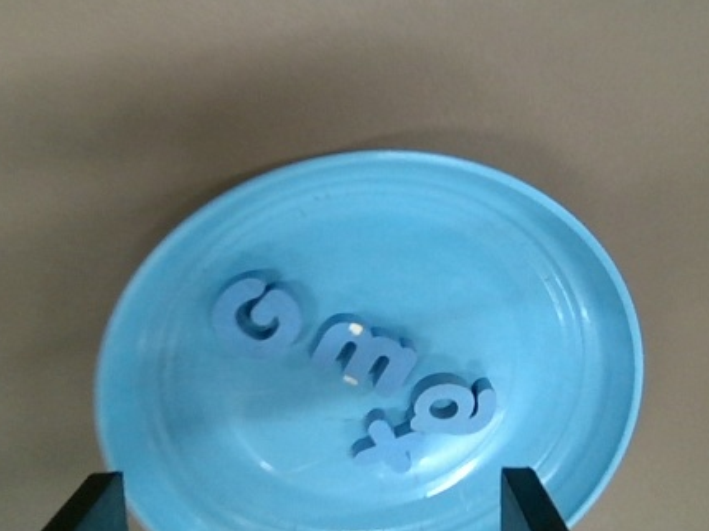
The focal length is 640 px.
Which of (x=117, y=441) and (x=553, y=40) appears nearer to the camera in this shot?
(x=553, y=40)

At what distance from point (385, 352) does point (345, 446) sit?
4.8 cm

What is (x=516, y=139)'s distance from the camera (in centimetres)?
22.2

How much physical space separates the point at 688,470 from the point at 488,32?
215mm

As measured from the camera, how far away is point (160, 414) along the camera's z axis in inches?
9.40

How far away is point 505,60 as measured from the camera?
0.211m

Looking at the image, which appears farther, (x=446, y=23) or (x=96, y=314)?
(x=96, y=314)

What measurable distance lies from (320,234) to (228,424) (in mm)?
87

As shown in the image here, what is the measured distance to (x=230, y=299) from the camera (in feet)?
0.744

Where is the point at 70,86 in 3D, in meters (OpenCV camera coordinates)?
(-0.092, -0.058, 0.204)

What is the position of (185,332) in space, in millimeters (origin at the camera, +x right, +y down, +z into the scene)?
(-61, 24, 231)

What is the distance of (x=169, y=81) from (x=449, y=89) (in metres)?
0.093

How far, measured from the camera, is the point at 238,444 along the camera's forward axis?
25.4cm

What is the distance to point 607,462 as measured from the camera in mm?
251

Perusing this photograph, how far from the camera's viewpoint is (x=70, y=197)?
218 millimetres

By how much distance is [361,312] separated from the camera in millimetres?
238

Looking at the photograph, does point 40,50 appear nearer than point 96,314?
Yes

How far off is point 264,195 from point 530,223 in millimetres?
90

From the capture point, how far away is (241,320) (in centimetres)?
23.3

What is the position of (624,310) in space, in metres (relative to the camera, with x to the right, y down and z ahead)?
(0.095, 0.016, 0.226)

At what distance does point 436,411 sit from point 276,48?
0.492 feet
